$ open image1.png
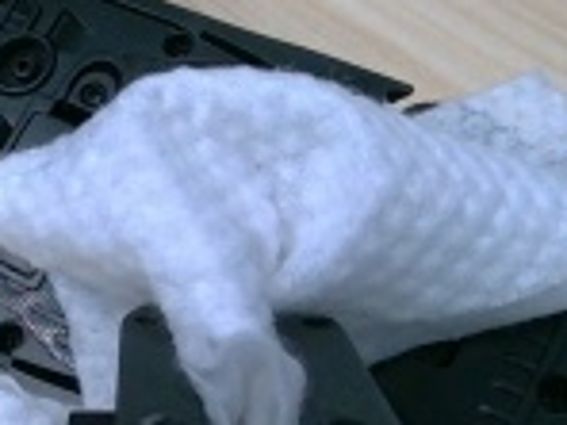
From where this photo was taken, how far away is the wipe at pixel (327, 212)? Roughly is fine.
0.08 metres.
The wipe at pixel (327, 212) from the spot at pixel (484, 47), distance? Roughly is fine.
0.12 metres.
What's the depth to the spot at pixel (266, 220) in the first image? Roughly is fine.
0.08 metres.
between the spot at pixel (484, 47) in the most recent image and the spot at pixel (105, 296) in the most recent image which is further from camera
The spot at pixel (484, 47) in the most recent image.
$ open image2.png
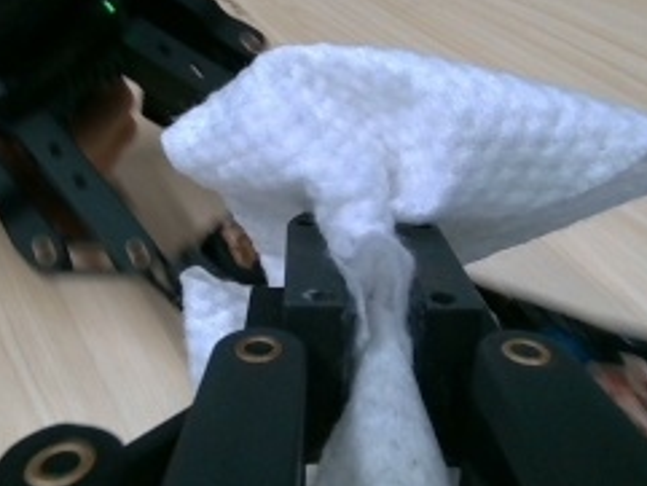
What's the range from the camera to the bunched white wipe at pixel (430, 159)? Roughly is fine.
0.09 metres.
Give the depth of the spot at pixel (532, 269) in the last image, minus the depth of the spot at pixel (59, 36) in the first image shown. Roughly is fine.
0.06 metres.
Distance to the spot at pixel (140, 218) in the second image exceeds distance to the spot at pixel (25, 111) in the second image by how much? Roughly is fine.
0.11 metres.
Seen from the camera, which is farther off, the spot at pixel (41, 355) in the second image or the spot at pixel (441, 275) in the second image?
The spot at pixel (41, 355) in the second image.
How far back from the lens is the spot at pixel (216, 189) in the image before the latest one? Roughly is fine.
0.08 metres.
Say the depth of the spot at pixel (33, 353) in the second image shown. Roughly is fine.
0.21 metres.
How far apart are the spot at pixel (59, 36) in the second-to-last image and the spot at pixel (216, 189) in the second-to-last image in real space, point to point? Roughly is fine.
0.07 metres.
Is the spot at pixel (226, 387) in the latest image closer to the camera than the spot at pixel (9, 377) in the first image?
Yes.
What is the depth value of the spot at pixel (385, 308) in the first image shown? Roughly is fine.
0.09 metres.
